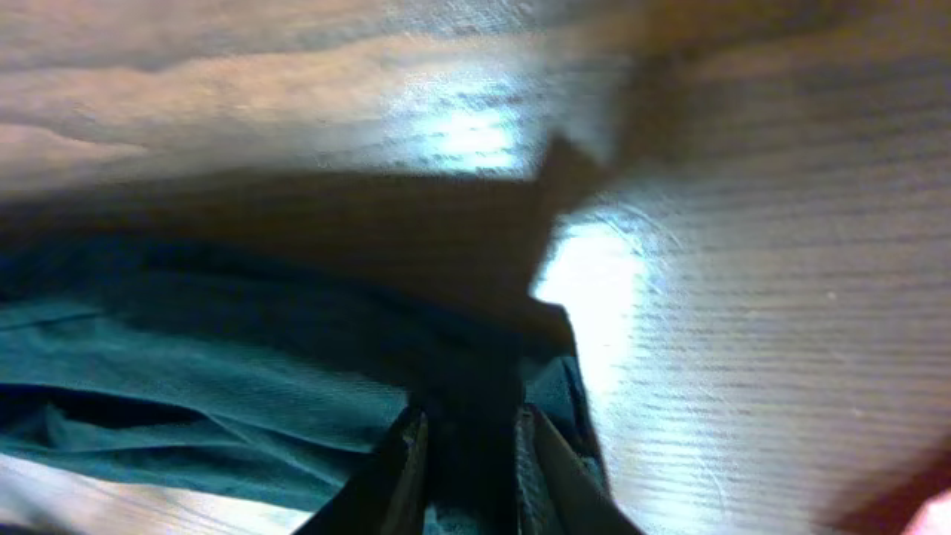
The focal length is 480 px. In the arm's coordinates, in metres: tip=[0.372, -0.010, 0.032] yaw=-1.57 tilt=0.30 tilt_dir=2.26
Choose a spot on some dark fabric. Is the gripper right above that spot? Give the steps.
Dark fabric: pixel (216, 372)
Going straight down, the gripper lands at: (510, 300)
Gap right in the image: about -0.078 m
Gap up in the image: about -0.021 m
Image right, in the arm's axes = (cos(yaw), sin(yaw)) = (cos(-1.57), sin(-1.57)) = (0.001, -1.000)
Image up, in the arm's axes = (-sin(yaw), cos(yaw)) = (1.000, 0.001)
Move = gap right * image right + gap up * image up = -0.078 * (0.001, -1.000) + (-0.021) * (1.000, 0.001) = (-0.021, 0.078) m
New position = tip + move = (0.372, -0.010) + (-0.021, 0.078) = (0.351, 0.068) m
Distance to move = sqrt((-0.021)^2 + 0.078^2) = 0.081 m
Lined up (within 0.02 m)? 0.081 >= 0.02, so no
